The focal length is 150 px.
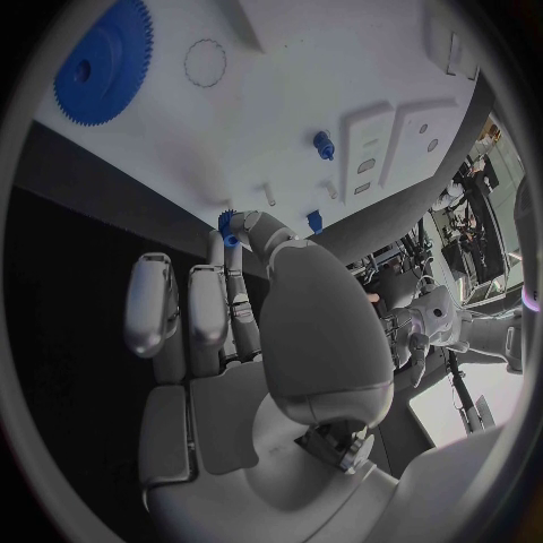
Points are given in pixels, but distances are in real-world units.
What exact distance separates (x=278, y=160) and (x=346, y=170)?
7.9cm

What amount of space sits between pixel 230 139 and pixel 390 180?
0.227m

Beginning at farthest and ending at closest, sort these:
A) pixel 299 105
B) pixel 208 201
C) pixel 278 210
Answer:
pixel 278 210 → pixel 208 201 → pixel 299 105

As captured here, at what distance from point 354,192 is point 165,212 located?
0.228m

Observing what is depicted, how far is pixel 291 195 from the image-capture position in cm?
16.3

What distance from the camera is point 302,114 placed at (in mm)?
87

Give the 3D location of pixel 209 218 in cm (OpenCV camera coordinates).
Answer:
(-6.3, -4.6, 15.6)

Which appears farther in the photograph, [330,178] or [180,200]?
[330,178]

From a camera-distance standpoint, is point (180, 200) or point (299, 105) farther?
point (180, 200)

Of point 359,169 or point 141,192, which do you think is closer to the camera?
point 141,192

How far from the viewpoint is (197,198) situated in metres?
0.127

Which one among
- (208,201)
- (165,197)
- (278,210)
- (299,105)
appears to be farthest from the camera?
(278,210)

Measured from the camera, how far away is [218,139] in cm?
9.0

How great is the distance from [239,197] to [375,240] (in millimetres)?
487

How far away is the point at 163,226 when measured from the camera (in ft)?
0.477

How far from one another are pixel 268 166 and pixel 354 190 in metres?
0.124

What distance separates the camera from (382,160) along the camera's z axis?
0.135m

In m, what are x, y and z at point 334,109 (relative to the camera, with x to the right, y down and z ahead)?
(0.051, -0.099, 0.084)

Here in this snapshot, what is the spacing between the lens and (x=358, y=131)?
0.098 m

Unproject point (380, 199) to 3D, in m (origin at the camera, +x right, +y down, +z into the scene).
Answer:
(0.202, -0.103, 0.217)

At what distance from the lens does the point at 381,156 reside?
0.129m

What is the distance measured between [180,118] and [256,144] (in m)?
0.057

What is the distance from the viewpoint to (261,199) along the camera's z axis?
157 millimetres
